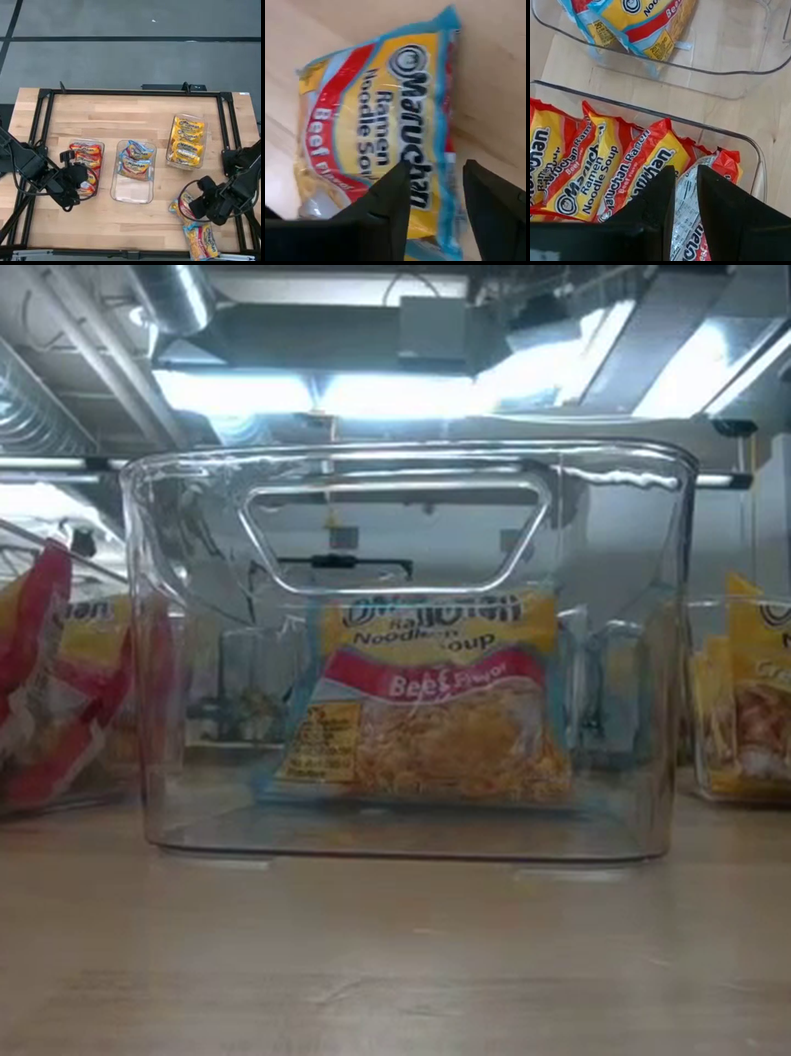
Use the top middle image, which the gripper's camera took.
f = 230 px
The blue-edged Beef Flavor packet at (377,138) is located 0.036 m from the end effector's fingertips.
